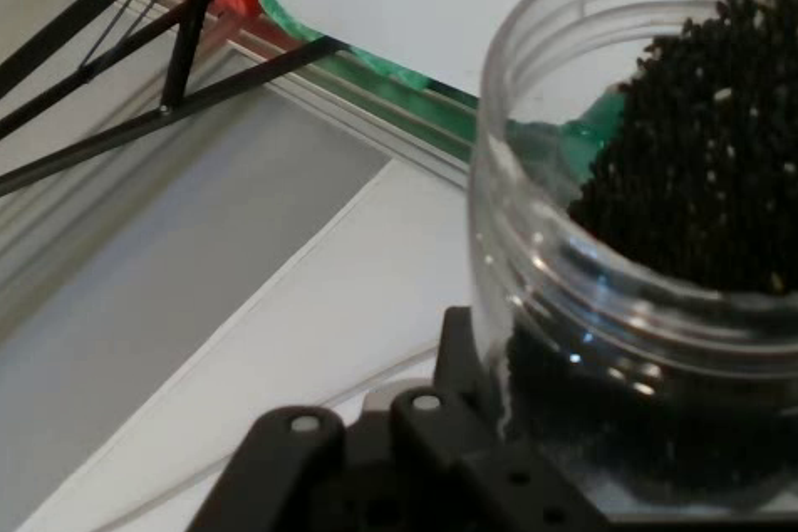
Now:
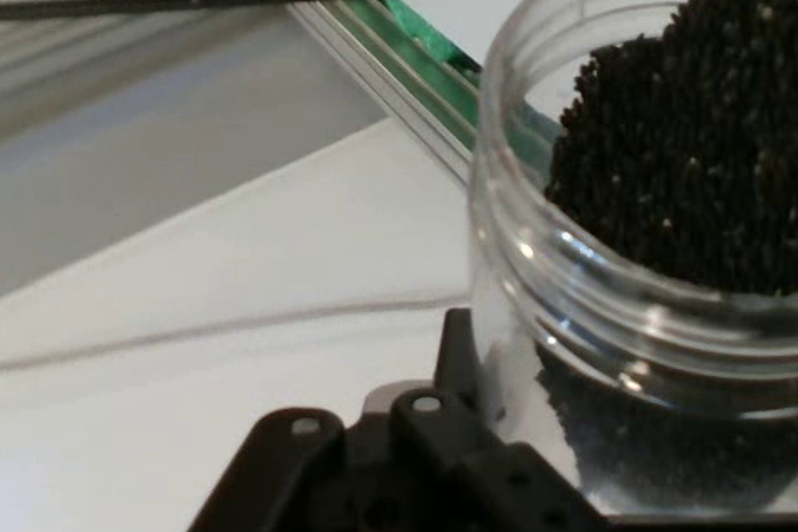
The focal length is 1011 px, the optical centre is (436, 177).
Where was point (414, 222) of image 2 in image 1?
[448, 253]
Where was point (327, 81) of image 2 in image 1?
[323, 143]
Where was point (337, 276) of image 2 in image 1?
[391, 331]
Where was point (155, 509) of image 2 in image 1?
out of view
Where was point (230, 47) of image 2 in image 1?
[223, 142]
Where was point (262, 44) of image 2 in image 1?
[251, 128]
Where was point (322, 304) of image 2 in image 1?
[385, 364]
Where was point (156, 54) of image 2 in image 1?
[156, 172]
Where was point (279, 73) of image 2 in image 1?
[275, 150]
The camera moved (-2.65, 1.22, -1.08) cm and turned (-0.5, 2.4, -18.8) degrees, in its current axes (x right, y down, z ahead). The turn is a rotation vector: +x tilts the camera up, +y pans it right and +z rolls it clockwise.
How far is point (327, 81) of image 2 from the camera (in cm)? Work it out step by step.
In image 1: (323, 143)
Lens distortion: small
With the camera's turn undone = (323, 143) rotated by (0.5, -2.4, 18.8) degrees = (299, 92)
Shift in x = 299 − 327 = -28 px
Pixels from centre = 299 − 436 = -137 px
Depth = (focal length × move right − pixels from centre × move ahead) ÷ shift = (1011 × (-2.65) − (-137) × (-1.08)) ÷ (-28) = (-2679.15 − 147.96) ÷ (-28) = -2827.11 ÷ (-28) = 101.0 cm
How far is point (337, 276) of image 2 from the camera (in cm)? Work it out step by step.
In image 1: (391, 331)
Lens distortion: small
With the camera's turn undone = (391, 331) rotated by (0.5, -2.4, 18.8) degrees = (303, 293)
Shift in x = 303 − 337 = -34 px
Pixels from centre = 303 − 436 = -133 px
Depth = (focal length × move right − pixels from centre × move ahead) ÷ shift = (1011 × (-2.65) − (-133) × (-1.08)) ÷ (-34) = (-2679.15 − 143.64) ÷ (-34) = -2822.79 ÷ (-34) = 83.0 cm
